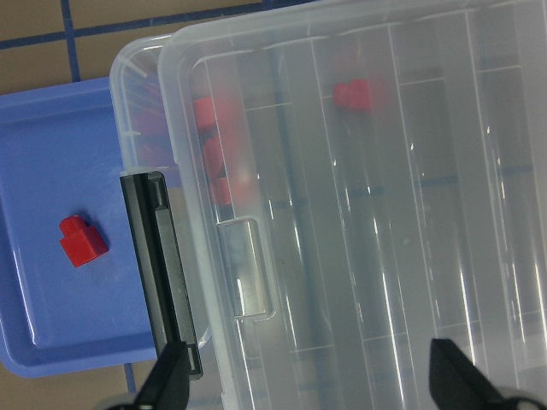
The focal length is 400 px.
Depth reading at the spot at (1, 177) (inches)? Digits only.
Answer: 19
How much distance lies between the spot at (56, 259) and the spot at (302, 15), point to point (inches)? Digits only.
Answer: 16
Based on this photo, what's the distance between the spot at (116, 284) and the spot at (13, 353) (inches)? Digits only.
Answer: 6
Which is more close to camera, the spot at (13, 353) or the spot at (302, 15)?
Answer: spot at (302, 15)
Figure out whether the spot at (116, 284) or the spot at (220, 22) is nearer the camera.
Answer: spot at (220, 22)
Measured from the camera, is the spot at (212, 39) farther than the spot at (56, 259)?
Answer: no
